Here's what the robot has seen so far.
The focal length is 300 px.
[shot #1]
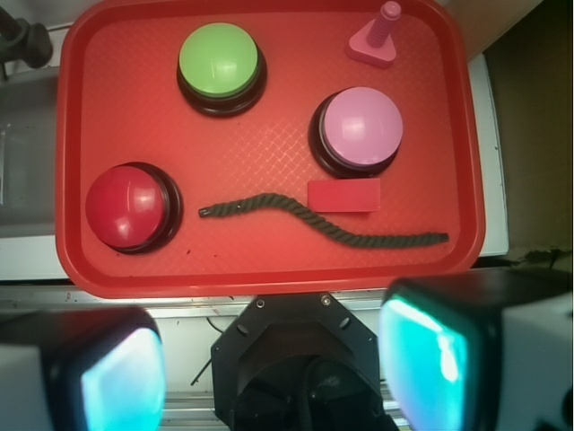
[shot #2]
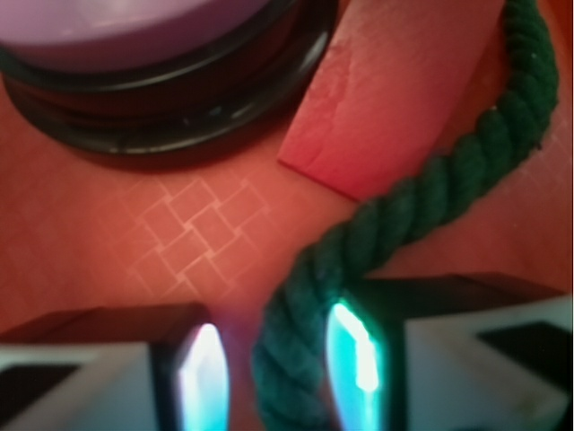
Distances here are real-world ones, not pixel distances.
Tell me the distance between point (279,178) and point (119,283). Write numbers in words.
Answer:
six centimetres
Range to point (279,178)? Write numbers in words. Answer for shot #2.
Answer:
ten centimetres
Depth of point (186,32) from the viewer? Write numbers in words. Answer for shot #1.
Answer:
twenty-nine centimetres
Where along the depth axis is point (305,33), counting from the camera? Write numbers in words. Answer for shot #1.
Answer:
twenty-nine centimetres
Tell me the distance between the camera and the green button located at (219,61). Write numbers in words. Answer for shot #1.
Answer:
twenty-five centimetres
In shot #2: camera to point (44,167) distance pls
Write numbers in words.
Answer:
ten centimetres
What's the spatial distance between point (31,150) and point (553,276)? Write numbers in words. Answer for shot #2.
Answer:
nineteen centimetres
